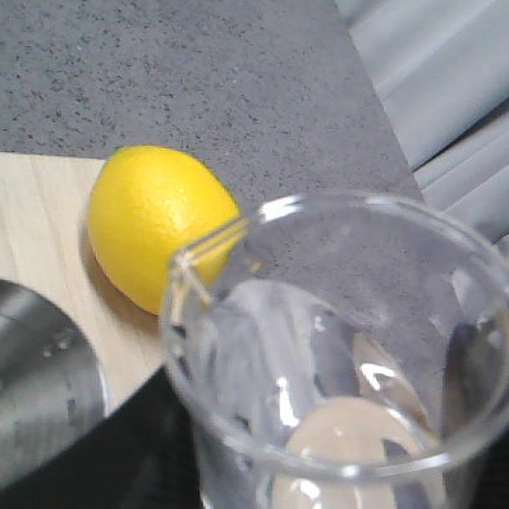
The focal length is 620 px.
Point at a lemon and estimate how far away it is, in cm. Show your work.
Position in the image: (155, 200)
Edge pixels: (103, 271), (195, 159)
Span in pixels = √((195 - 103)² + (271 - 159)²) = 145 px
Actual span ≈ 6.5 cm
Distance from the camera = focal length × actual span / span in pixels = 620 × 6.5 / 145 = 27.8 cm
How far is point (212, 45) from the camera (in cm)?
50.1
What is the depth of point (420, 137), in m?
0.65
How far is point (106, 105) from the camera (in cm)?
38.4
